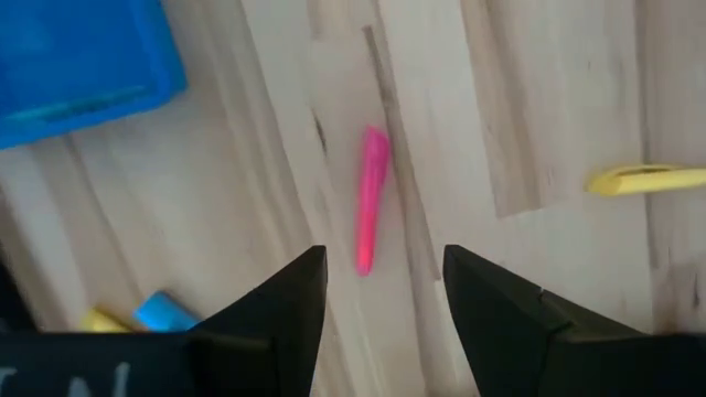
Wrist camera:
<question>fingertips—the yellow marker at 651,180 distance (centimetres)?</question>
<answer>~19.3cm.</answer>
<question>From fingertips to the blue marker at 166,312, what's the distance (centimetres)?</question>
<answer>~16.7cm.</answer>
<question>Gripper-to-blue bin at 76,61 alignment offset, please. (Unit: centimetres)</question>
<answer>Left 16.0cm, up 6.2cm.</answer>
